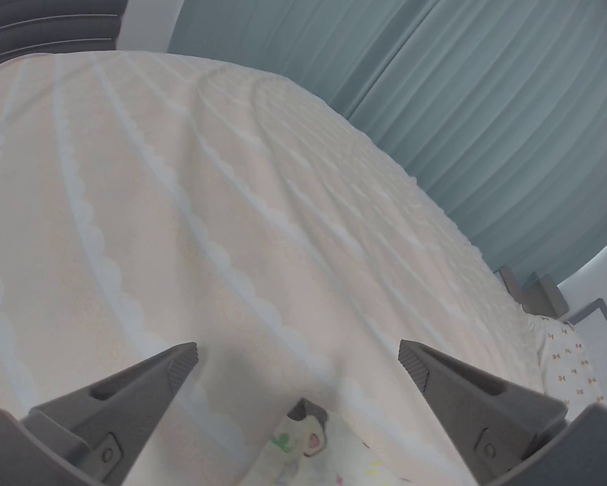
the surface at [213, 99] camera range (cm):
31.4
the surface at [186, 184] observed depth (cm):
17.4
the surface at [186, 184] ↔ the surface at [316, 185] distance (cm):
18.1
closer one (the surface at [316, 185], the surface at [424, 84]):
surface at [316, 185]
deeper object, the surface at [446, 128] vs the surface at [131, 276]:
surface at [446, 128]
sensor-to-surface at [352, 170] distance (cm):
43.2
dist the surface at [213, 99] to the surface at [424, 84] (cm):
103.4
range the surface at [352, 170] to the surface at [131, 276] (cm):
42.0
